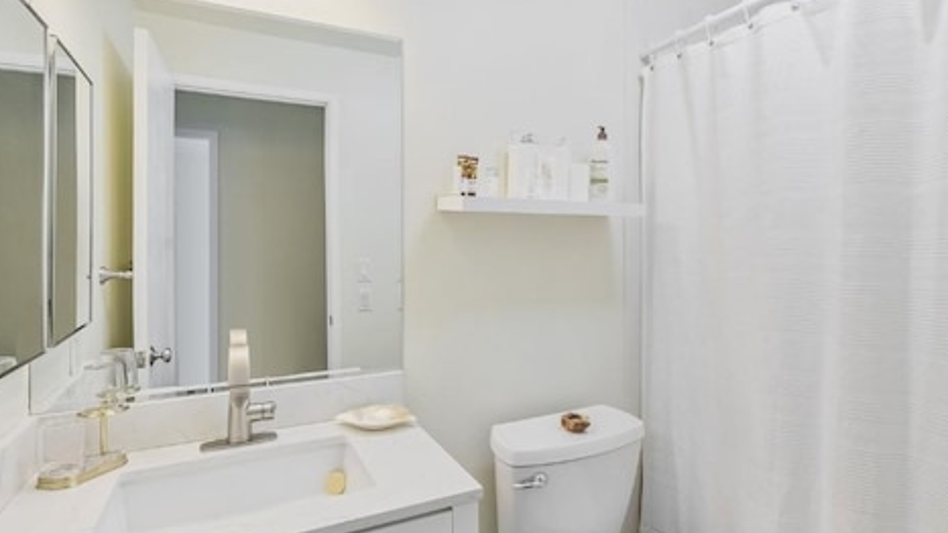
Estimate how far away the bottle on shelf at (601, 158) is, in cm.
167.8
